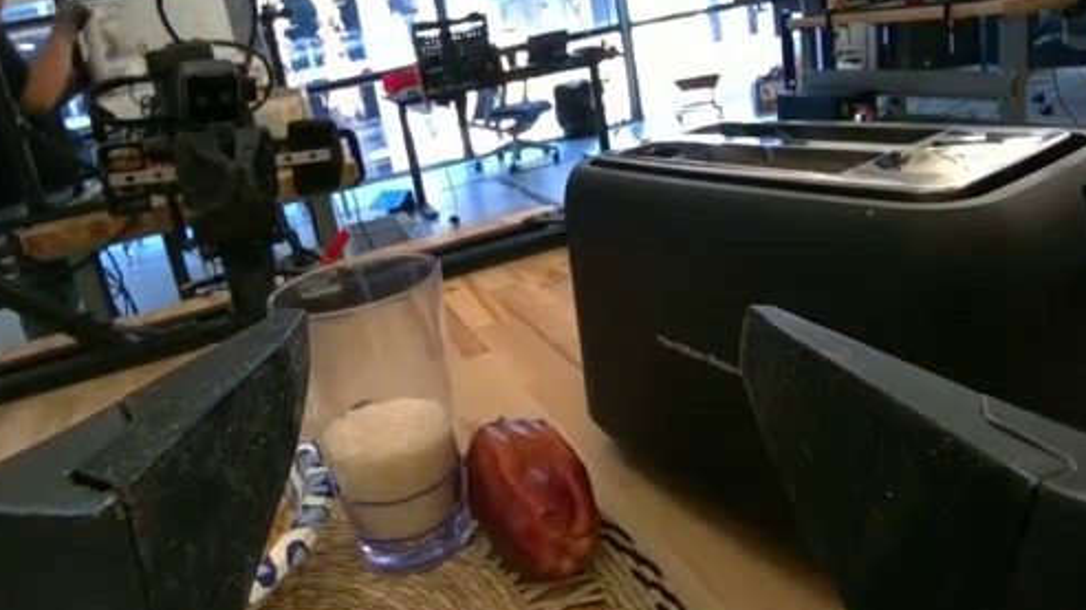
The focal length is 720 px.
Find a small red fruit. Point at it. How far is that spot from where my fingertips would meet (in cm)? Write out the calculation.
Where the fingertips would meet: at (542, 345), depth: about 10.9 cm
Small red fruit: at (529, 492), depth: about 32.3 cm
Forward = object depth - fingertip depth = 32.3 - 10.9 = 21.4 cm
Right of the fingertips: about 1.5 cm
Down from the fingertips: about 10.3 cm
Total distance = sqrt(forward^2 + right^2 + down^2) = sqrt(21.4^2 + 1.5^2 + 10.3^2) = 23.8 cm
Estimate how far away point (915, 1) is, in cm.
258.4
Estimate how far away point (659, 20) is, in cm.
442.0
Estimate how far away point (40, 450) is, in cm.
6.5
